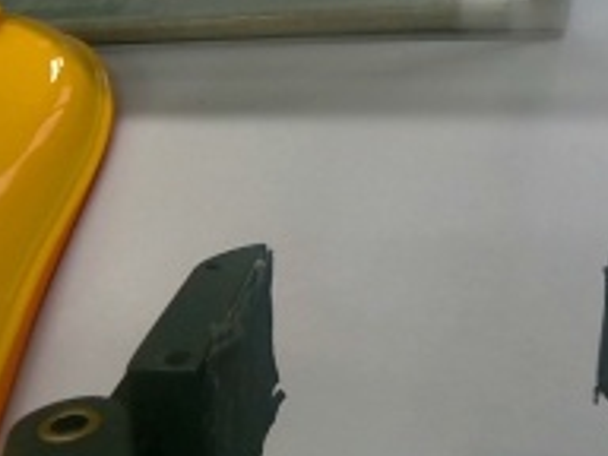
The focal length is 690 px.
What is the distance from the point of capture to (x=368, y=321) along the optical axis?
161mm

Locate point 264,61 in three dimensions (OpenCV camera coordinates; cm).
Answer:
(-1.3, -5.8, 24.8)

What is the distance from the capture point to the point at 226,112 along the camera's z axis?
234 millimetres

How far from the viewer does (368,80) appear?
0.735 ft

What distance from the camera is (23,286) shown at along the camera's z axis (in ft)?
0.625

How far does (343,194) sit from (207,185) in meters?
0.044

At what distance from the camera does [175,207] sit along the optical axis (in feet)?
0.686

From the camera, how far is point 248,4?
277 mm

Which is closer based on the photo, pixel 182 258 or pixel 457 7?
pixel 182 258

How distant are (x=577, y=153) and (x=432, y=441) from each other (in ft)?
0.291

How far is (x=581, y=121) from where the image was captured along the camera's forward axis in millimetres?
185

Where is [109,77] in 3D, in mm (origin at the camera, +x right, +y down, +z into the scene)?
(-68, -54, 257)

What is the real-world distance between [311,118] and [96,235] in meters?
0.074

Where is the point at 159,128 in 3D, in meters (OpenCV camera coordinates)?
(-0.047, -0.033, 0.238)

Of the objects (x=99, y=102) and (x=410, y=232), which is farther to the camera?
(x=99, y=102)

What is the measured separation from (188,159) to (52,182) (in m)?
0.040

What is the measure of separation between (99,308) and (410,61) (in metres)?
0.122

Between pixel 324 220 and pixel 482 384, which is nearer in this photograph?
pixel 482 384

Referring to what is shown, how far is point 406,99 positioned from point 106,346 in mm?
112

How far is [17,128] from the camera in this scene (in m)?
0.217

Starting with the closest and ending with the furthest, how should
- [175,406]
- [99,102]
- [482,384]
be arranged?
[175,406] → [482,384] → [99,102]

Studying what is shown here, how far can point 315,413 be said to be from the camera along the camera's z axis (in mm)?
149

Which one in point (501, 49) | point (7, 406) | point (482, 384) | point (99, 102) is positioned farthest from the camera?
point (99, 102)
